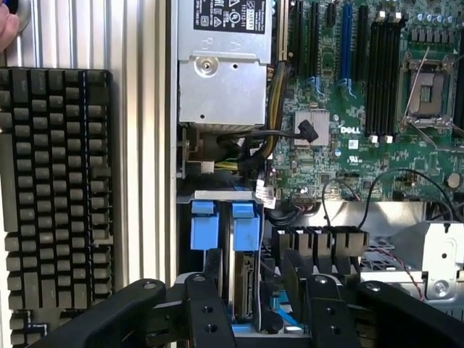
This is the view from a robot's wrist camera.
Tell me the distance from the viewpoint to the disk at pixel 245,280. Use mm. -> 236
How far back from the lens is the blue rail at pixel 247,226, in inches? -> 8.8
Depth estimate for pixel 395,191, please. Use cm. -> 38.1
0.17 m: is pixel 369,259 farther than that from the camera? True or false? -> true
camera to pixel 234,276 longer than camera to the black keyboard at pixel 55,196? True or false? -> false
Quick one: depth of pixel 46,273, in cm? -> 33.7
